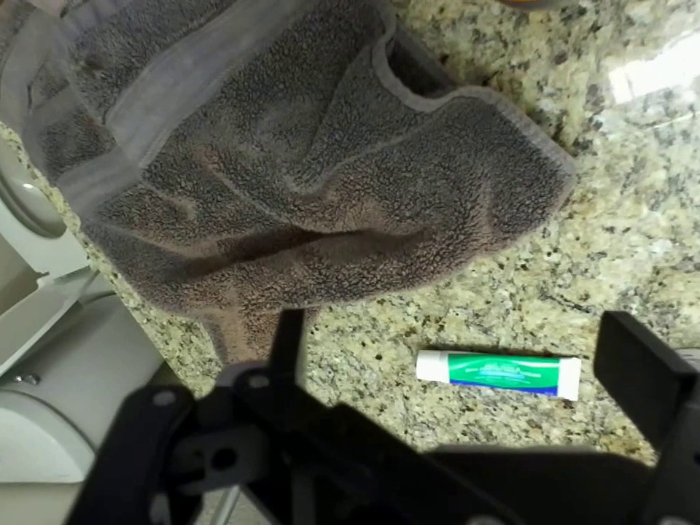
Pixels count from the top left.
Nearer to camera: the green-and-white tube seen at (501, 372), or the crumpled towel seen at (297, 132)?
The crumpled towel

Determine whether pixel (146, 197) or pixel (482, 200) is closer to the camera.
Pixel (482, 200)

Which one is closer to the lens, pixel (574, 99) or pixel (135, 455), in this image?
Pixel (135, 455)

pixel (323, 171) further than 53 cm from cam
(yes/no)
No

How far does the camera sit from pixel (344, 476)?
8.3 cm

